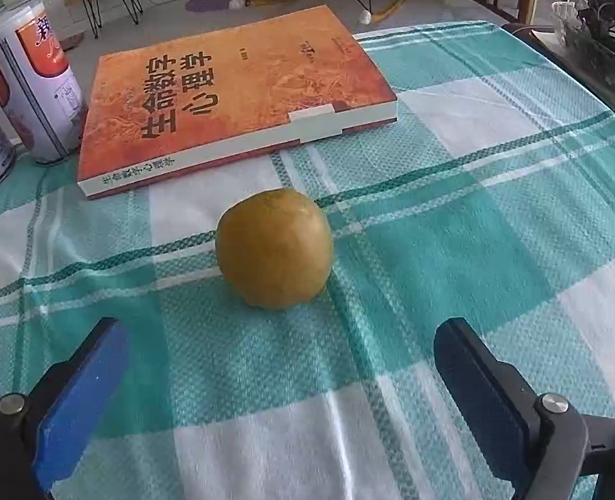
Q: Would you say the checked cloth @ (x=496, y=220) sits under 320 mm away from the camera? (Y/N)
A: Y
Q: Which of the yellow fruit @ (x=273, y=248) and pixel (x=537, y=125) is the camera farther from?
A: pixel (x=537, y=125)
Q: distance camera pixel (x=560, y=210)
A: 183 mm
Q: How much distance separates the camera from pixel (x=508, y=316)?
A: 154 mm
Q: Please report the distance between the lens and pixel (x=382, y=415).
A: 137 mm
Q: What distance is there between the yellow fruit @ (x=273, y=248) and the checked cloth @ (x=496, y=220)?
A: 118 mm
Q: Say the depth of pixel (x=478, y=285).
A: 164 mm
